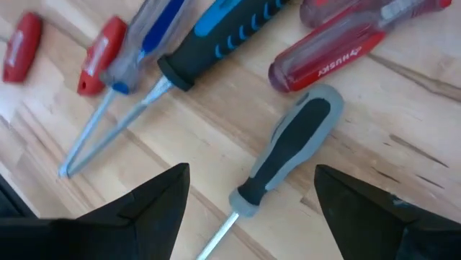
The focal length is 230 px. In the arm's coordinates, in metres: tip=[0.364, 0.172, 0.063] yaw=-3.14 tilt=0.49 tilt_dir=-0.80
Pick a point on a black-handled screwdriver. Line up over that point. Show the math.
Black-handled screwdriver: at (303, 128)
Going straight down, the gripper lands at: (271, 158)
Gap right in the picture ≈ 0.020 m
Gap up in the picture ≈ 0.019 m
Picture right, in the arm's axes = (cos(yaw), sin(yaw)) = (cos(-3.14), sin(-3.14)) = (-1.000, -0.002)
Picture up, in the arm's axes = (-sin(yaw), cos(yaw)) = (0.002, -1.000)
Move = gap right * picture right + gap up * picture up = 0.020 * (-1.000, -0.002) + 0.019 * (0.002, -1.000) = (-0.020, -0.019) m
Target = tip + move = (0.364, 0.172) + (-0.020, -0.019) = (0.344, 0.153) m
Distance to move = sqrt((-0.020)^2 + (-0.019)^2) = 0.028 m
Already lined up (within 0.02 m)? 0.028 >= 0.02, so no
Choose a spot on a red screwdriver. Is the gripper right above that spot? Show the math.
Red screwdriver: at (348, 36)
Going straight down, the gripper lands at: (271, 158)
Gap right in the picture ≈ 0.044 m
Gap up in the picture ≈ 0.074 m
Picture right, in the arm's axes = (cos(yaw), sin(yaw)) = (cos(-3.14), sin(-3.14)) = (-1.000, -0.002)
Picture up, in the arm's axes = (-sin(yaw), cos(yaw)) = (0.002, -1.000)
Move = gap right * picture right + gap up * picture up = 0.044 * (-1.000, -0.002) + 0.074 * (0.002, -1.000) = (-0.044, -0.074) m
Target = tip + move = (0.364, 0.172) + (-0.044, -0.074) = (0.320, 0.098) m
Distance to move = sqrt((-0.044)^2 + (-0.074)^2) = 0.086 m
Lined up (within 0.02 m)? 0.086 >= 0.02, so no
